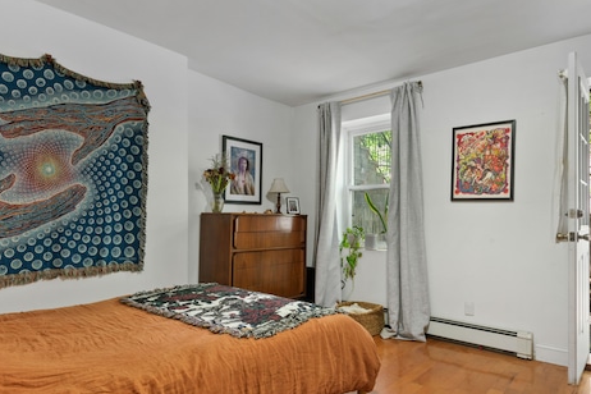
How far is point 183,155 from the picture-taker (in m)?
3.43

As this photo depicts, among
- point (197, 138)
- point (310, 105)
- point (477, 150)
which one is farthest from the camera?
point (310, 105)

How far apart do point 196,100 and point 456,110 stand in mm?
2462

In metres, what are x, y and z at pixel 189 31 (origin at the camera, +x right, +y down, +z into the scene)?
(-0.79, -1.25, 2.99)

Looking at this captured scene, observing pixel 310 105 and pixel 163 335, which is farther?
pixel 310 105

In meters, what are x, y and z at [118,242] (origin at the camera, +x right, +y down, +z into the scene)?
(-1.34, 0.35, 2.95)

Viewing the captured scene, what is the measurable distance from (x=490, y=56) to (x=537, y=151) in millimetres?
913

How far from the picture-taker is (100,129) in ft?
9.50

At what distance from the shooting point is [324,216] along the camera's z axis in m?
4.09

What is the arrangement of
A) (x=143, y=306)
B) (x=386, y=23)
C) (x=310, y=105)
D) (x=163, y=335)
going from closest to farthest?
(x=163, y=335) < (x=143, y=306) < (x=386, y=23) < (x=310, y=105)

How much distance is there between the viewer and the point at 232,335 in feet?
5.56

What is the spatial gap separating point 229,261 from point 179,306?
116 centimetres

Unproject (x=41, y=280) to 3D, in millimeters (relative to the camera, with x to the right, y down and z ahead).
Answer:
(-1671, 561, 2582)

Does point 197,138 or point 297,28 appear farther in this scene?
point 197,138

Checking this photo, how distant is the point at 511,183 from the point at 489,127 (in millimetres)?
522

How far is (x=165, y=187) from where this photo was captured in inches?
130

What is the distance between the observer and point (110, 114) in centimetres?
295

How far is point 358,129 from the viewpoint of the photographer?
169 inches

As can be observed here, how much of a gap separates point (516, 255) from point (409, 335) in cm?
116

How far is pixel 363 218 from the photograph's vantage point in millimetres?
4148

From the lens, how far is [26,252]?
252 cm

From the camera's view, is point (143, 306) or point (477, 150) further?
point (477, 150)

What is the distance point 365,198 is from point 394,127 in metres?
0.89
